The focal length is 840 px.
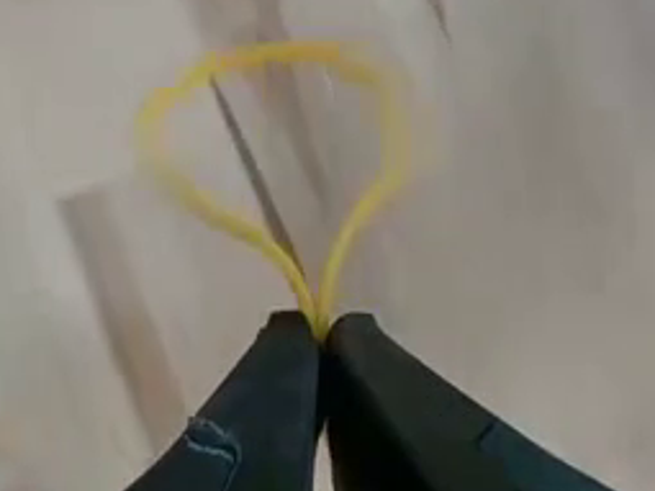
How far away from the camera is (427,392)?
0.275ft

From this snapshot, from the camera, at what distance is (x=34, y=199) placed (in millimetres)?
188

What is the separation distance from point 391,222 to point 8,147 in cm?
9.0

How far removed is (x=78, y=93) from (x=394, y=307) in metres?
0.088

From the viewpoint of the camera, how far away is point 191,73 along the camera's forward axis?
19.3 centimetres

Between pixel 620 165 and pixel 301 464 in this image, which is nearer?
pixel 301 464

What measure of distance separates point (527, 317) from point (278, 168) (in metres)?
0.067

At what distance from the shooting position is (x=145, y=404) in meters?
0.189

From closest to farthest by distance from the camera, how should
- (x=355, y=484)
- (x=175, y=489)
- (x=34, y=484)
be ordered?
(x=175, y=489), (x=355, y=484), (x=34, y=484)

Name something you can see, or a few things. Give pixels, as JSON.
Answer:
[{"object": "yellow band", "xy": [276, 168]}]

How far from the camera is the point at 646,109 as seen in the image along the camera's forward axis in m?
0.203

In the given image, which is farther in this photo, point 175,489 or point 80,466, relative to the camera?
point 80,466

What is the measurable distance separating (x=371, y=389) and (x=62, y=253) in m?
0.123

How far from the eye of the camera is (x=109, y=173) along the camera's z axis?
190mm

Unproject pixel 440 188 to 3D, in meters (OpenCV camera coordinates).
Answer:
(0.026, -0.013, 0.197)

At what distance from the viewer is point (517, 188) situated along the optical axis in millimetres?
199

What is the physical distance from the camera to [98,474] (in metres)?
0.187

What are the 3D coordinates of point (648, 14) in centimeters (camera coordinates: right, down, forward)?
(7.6, -5.5, 20.4)
